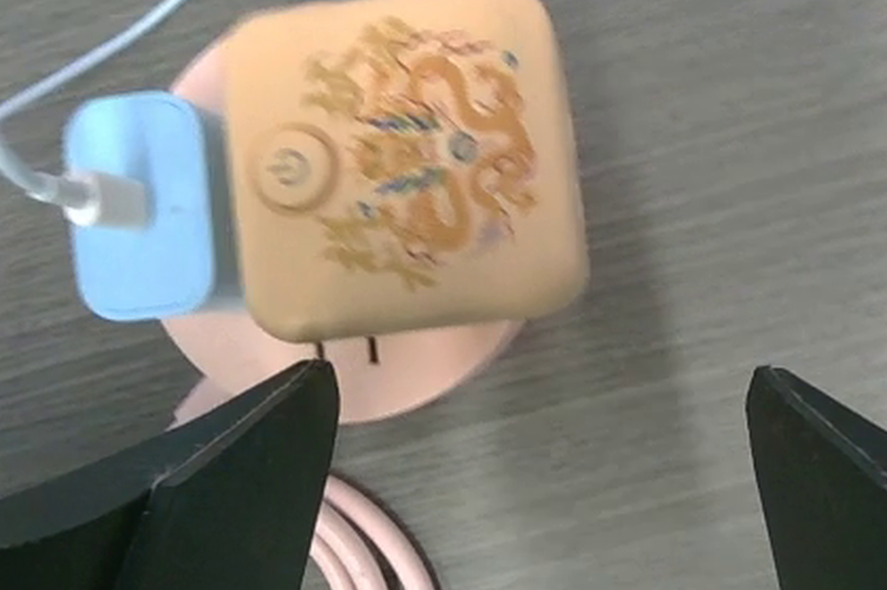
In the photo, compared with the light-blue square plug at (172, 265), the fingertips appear lower.
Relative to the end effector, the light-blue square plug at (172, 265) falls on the left.
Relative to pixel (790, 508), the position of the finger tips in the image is higher.
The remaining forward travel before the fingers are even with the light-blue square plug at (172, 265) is 20mm.
